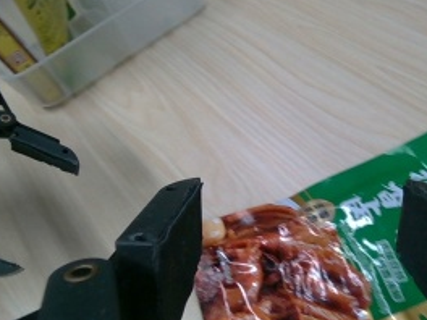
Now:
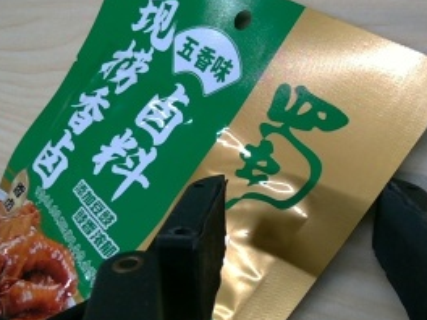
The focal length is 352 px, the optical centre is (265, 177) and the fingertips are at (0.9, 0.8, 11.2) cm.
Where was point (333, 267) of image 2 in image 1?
out of view
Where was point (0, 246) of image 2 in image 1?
[298, 242]
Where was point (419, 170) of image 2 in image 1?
out of view
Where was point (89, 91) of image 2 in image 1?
[398, 183]
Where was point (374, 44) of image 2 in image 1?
out of view
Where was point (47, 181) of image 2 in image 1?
[353, 223]
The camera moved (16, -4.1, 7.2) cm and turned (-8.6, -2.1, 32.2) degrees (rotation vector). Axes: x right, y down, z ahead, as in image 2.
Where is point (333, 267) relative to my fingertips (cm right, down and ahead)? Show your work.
Match in image 1: out of view, so can't triangulate
Depth by eye ≈ 11.1 cm
Right of the camera = (x - centre x) · depth / focal length = (333 - 265) · 11.1 / 352 = 2.1 cm
Down from the camera = (y - centre y) · depth / focal length = (267 - 177) · 11.1 / 352 = 2.8 cm
Offset = (right, down, depth) - fingertips = (2.1, 2.8, 11.1) - (0.9, 0.8, 11.2) = (1.2, 2.0, -0.1) cm
Between the fingers? no
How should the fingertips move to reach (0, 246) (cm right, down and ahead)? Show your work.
Match in image 1: (298, 242)
Lens distortion: small
Corrected for the turn = (298, 242) rotated by (8.6, 2.1, -32.2) degrees = (325, 161)
Parallax in x = 325 - 0 = 325 px
Pixels from centre = 325 - 265 = 60 px
Depth = (focal length · move right - pixels from centre · move ahead) / parallax = (352 · 16 - 60 · 7.2) / 325 = (5632 - 432) / 325 = 5200 / 325 = 16.0 cm
Right of the camera ≈ -12.2 cm
Down from the camera ≈ 3.2 cm
Offset = (right, down, depth) - fingertips = (-12.2, 3.2, 16.0) - (0.9, 0.8, 11.2) = (-13.1, 2.4, 4.8) cm
Between the fingers? no
